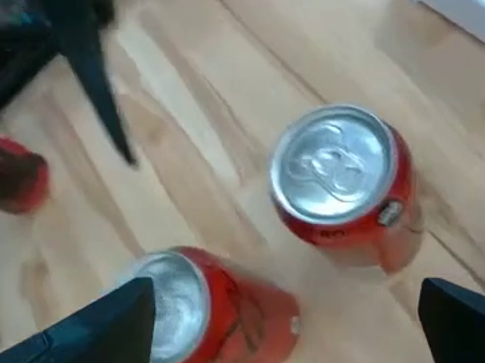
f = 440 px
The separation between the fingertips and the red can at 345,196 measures 8.3 cm.
